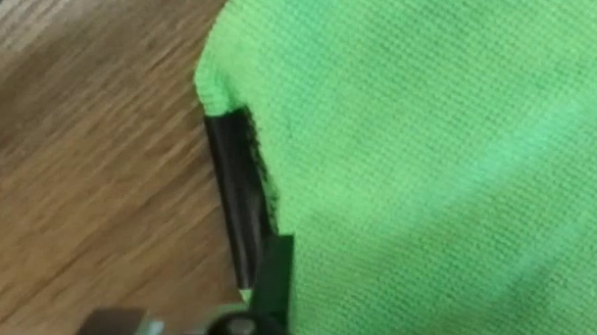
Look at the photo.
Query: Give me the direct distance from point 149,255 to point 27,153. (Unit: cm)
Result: 4.2 cm
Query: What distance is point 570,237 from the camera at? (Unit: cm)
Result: 19.4 cm
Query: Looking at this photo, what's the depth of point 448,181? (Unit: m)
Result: 0.190 m
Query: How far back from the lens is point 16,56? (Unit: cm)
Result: 18.9 cm
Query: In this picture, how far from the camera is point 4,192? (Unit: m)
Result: 0.198 m
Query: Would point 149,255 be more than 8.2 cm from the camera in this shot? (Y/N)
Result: Y
